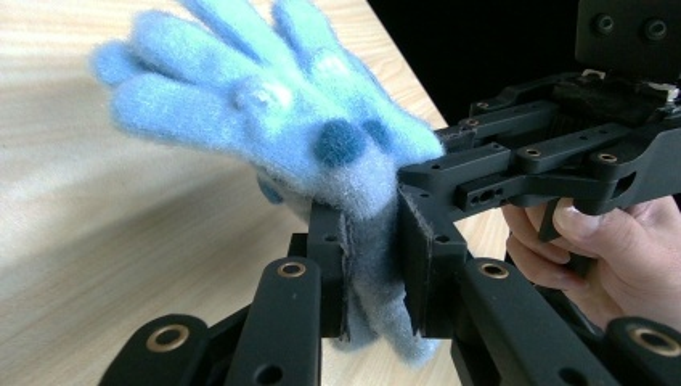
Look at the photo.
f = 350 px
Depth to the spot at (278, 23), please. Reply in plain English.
From the lens, the spot at (278, 23) is about 105 millimetres away.
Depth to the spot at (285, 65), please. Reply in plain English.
From the lens, the spot at (285, 65) is about 96 millimetres away.
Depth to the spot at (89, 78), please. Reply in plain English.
From the lens, the spot at (89, 78) is about 155 millimetres away.
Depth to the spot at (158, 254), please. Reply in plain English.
From the lens, the spot at (158, 254) is about 144 millimetres away.
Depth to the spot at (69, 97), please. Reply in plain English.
From the lens, the spot at (69, 97) is about 146 millimetres away.
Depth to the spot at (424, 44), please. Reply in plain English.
From the lens, the spot at (424, 44) is about 505 millimetres away.
